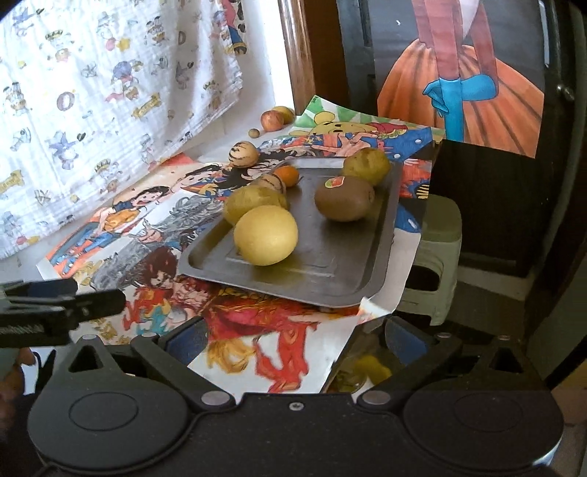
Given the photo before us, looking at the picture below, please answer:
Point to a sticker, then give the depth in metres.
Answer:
(334, 182), 0.275 metres

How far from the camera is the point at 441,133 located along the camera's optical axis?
547 mm

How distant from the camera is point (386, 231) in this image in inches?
9.94

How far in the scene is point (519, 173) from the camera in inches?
27.46

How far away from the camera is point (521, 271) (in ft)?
2.974

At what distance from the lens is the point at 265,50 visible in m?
0.641

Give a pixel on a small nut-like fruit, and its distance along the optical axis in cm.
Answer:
[254, 133], 65.1 cm

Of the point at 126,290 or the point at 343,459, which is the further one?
the point at 126,290

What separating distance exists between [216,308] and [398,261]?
166mm

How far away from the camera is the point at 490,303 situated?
2.841ft

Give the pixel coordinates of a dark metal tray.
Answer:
(330, 290)

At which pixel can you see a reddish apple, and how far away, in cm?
(272, 121), 66.4 cm

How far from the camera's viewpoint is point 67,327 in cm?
11.4

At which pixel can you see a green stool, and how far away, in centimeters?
[437,257], 71.7 centimeters

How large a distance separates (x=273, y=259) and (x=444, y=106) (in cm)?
83.6

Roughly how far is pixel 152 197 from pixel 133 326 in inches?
12.65

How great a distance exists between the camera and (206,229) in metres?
0.308

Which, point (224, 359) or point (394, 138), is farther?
point (394, 138)

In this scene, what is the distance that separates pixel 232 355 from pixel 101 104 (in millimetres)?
487

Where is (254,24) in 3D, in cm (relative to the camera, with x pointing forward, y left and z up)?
(57.0, 11.9, 64.7)

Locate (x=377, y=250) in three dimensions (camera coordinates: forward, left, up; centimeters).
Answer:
(23.4, -7.1, 0.2)

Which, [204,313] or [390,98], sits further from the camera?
[390,98]

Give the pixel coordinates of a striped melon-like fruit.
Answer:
(273, 182)
